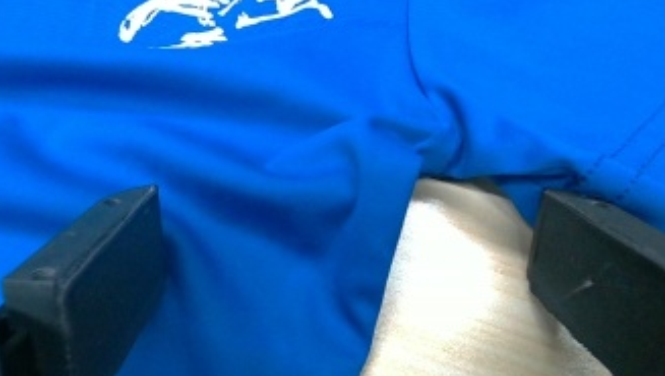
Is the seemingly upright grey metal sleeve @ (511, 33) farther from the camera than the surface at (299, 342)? not in the image
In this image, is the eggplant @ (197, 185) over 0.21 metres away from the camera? not in this picture
